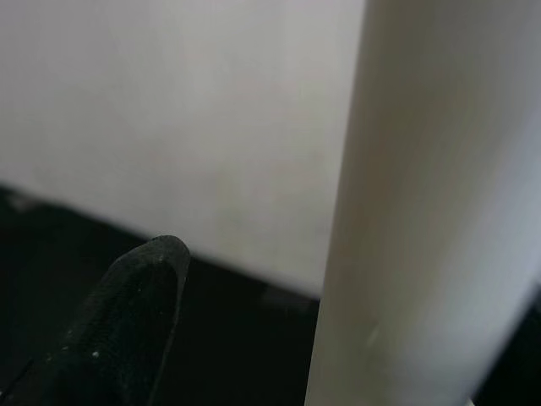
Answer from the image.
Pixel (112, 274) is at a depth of 73 mm.
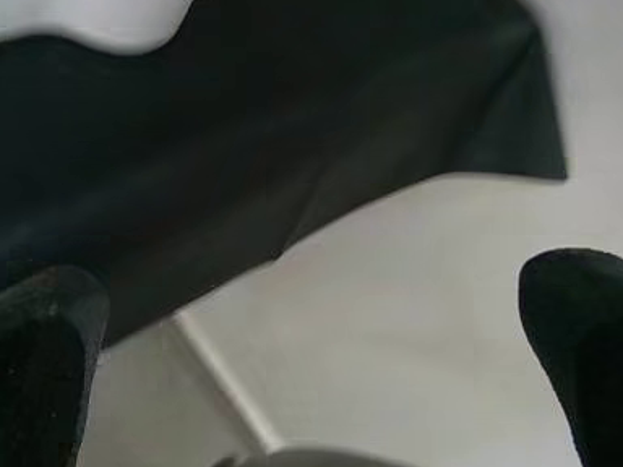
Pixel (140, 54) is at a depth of 229 mm.
